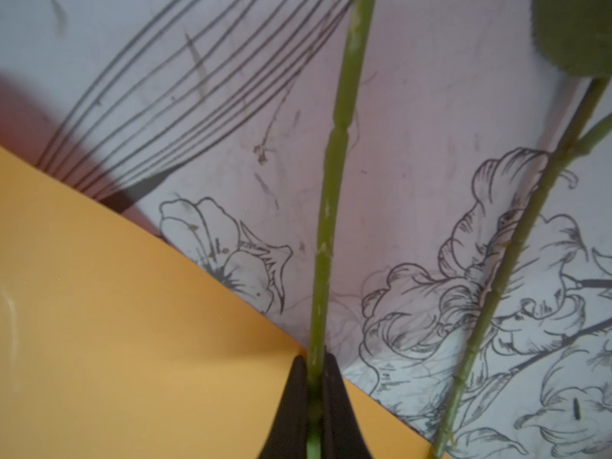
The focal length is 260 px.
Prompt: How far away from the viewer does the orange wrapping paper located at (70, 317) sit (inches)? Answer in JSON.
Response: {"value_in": 3.4}

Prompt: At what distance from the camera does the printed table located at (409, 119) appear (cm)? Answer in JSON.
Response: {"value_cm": 7.9}

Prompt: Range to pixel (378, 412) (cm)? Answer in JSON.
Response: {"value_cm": 10.6}

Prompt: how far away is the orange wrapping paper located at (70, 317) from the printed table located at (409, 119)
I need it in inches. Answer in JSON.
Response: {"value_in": 4.9}

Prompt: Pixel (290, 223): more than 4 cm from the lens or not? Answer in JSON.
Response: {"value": true}

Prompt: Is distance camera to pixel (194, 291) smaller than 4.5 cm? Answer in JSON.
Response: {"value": false}

